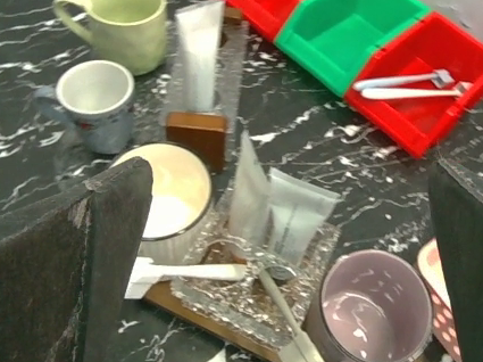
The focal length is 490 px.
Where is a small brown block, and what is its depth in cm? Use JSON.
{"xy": [193, 129], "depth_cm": 48.2}
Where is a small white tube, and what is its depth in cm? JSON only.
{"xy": [200, 17], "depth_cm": 44.5}
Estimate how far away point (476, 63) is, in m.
0.654
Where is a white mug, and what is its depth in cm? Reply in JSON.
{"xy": [86, 103], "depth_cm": 49.5}
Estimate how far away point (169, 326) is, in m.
0.437
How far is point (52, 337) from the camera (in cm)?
9.1
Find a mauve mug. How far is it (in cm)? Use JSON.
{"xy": [371, 313], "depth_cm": 43.3}
